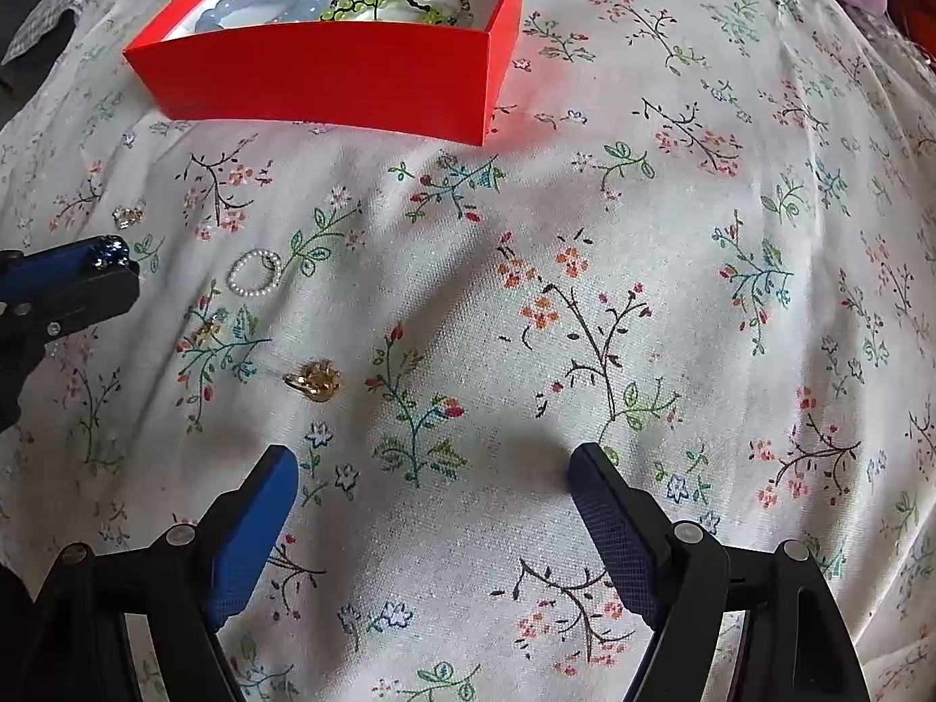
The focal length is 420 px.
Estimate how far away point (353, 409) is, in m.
0.133
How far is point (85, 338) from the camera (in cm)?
14.7
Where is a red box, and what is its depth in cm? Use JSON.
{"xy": [423, 79], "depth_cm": 12.8}
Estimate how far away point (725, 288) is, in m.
0.129
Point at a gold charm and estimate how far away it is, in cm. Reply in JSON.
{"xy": [317, 381], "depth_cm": 13.7}
